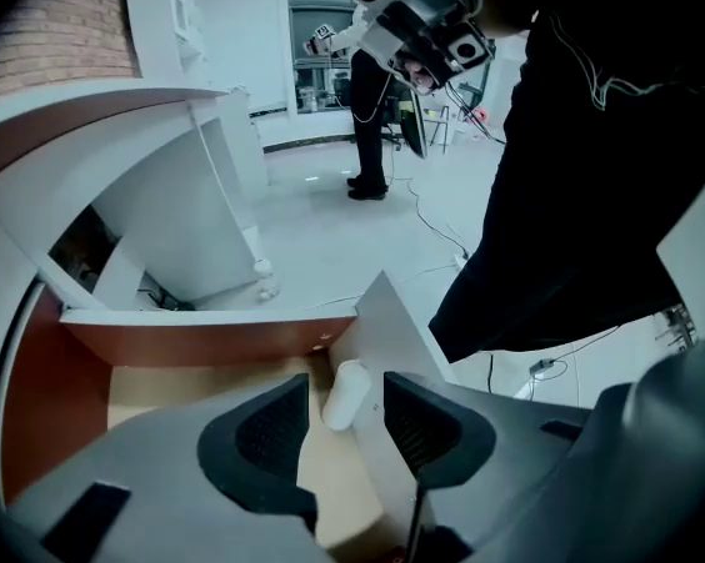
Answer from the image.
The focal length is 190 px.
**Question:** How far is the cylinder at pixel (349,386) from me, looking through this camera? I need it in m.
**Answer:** 0.183 metres.

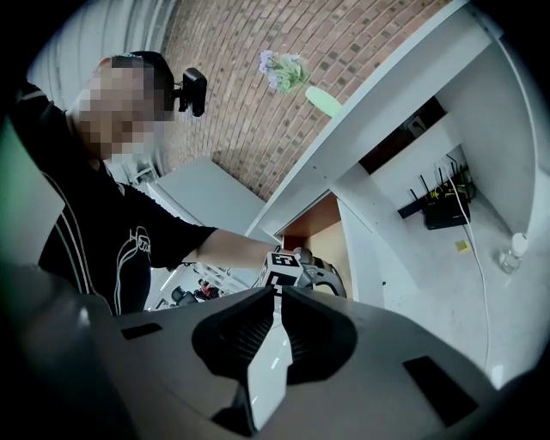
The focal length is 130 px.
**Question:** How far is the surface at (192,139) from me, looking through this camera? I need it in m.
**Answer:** 1.078 metres.

